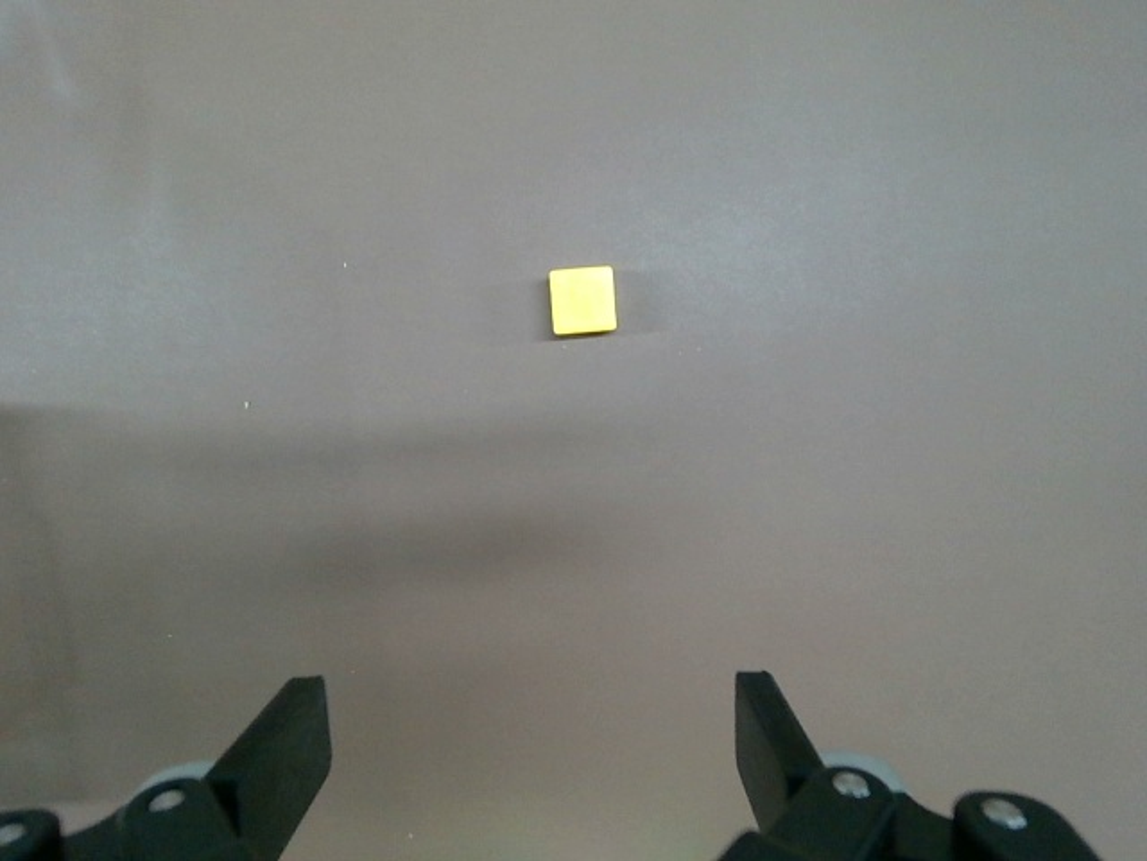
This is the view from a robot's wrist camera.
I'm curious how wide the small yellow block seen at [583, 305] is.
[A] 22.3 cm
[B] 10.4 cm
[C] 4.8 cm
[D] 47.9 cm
C
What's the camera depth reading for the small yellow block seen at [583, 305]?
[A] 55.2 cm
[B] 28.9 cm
A
